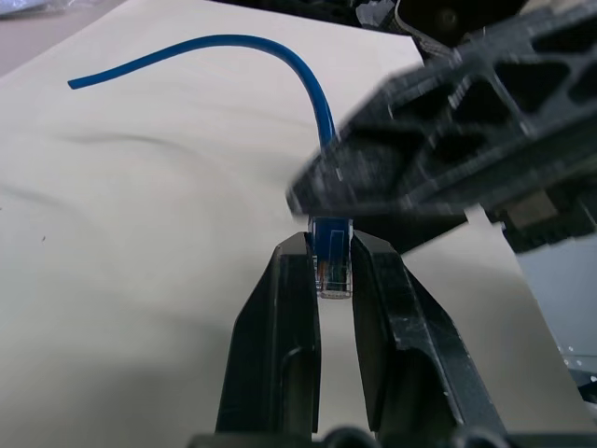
Of the spot at column 105, row 35 and the spot at column 76, row 230, the camera is farther from the spot at column 105, row 35.
The spot at column 516, row 274 sits 19.3cm from the camera.
The distance of the spot at column 76, row 230 from the spot at column 516, row 274 is about 22.3cm.
